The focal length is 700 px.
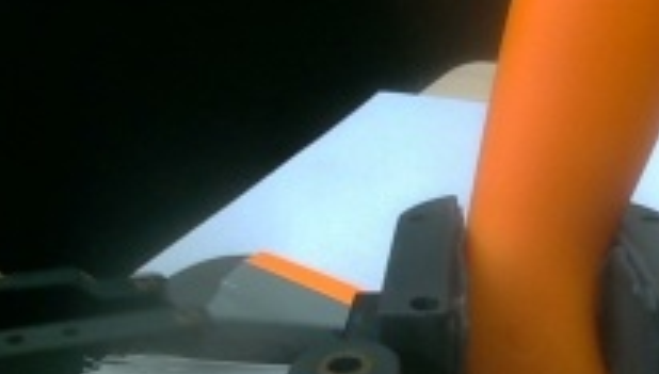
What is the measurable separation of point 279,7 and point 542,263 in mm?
978

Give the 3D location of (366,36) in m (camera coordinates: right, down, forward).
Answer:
(0.060, -0.230, 1.088)

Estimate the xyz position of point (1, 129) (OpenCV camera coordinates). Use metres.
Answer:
(-0.365, -0.064, 0.881)

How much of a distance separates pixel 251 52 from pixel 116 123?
201mm

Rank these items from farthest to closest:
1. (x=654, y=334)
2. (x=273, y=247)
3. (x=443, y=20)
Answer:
1. (x=443, y=20)
2. (x=273, y=247)
3. (x=654, y=334)

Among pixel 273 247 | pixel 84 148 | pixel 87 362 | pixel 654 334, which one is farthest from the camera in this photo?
pixel 84 148

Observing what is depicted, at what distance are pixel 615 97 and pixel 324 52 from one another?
1004mm

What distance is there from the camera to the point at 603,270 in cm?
8.3

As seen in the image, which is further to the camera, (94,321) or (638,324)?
(94,321)

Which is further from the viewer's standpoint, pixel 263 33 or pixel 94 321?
pixel 263 33

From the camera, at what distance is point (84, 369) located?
5.54 inches

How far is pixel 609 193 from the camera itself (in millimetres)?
76

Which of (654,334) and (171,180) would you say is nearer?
(654,334)

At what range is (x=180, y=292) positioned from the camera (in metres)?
0.423

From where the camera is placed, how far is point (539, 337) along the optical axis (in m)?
0.083

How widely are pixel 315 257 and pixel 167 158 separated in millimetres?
578

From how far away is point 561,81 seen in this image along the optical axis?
0.074 meters

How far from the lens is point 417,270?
8.1 centimetres

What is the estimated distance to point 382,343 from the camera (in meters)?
0.073

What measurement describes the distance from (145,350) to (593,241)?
9.2cm

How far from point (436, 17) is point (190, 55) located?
0.408 m

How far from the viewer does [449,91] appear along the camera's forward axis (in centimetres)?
59.5

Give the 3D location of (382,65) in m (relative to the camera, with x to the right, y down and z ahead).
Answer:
(0.086, -0.191, 1.107)
